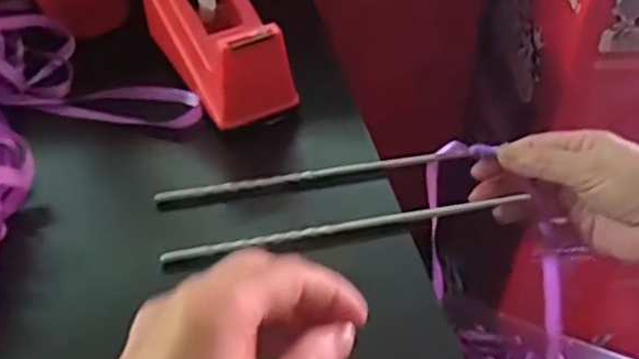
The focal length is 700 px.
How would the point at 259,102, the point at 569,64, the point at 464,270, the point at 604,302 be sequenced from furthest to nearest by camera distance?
1. the point at 464,270
2. the point at 604,302
3. the point at 569,64
4. the point at 259,102

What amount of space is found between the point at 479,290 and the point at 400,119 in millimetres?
319

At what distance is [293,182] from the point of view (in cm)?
44.9

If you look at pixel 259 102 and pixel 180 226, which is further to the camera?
pixel 180 226

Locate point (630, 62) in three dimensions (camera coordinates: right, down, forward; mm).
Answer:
(247, -93, 557)

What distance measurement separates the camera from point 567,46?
0.56 metres

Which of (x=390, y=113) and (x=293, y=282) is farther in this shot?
(x=390, y=113)

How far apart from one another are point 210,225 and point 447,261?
1.496 ft

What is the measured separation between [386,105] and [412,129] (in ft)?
0.19

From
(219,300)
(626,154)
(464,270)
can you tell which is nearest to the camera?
(219,300)

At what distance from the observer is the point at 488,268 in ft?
3.18

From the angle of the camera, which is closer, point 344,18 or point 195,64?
point 195,64

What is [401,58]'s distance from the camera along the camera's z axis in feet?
3.74

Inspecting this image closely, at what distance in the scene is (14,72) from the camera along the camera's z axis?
0.52 m

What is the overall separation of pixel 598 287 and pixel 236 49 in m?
0.62

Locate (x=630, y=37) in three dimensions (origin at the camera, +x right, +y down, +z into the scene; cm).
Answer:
(23.9, -10.9, 53.9)

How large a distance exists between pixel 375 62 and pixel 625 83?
61.9cm

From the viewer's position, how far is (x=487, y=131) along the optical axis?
80.3 cm

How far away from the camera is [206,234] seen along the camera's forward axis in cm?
63.9

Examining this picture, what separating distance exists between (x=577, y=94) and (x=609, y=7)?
3.09 inches

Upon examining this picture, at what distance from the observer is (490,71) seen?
769 millimetres

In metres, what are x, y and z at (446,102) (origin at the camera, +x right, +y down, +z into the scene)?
(0.203, -0.122, 1.119)

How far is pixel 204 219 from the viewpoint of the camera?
25.38 inches
